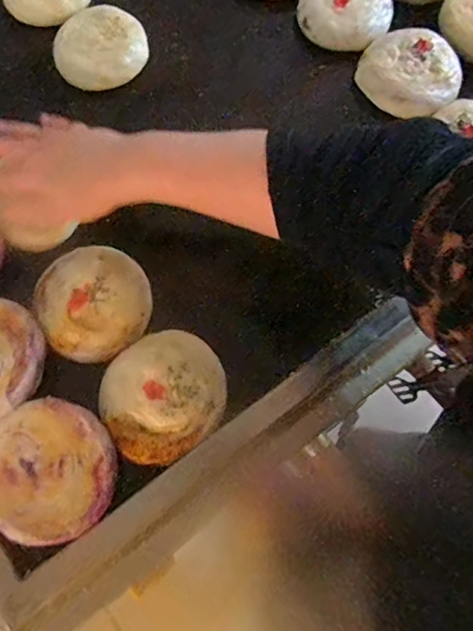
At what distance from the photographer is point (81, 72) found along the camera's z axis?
0.470 metres

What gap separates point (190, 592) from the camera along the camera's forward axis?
4.479 ft

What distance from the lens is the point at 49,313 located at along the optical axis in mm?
397

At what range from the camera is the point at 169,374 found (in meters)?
0.397

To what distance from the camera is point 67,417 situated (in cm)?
37.2

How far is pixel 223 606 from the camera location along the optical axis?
1.396m

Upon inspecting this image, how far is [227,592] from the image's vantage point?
142.2cm

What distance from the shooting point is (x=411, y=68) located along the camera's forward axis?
0.518 meters

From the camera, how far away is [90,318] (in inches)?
15.61

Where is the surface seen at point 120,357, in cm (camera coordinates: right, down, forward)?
(-10.3, 3.1, 40.3)
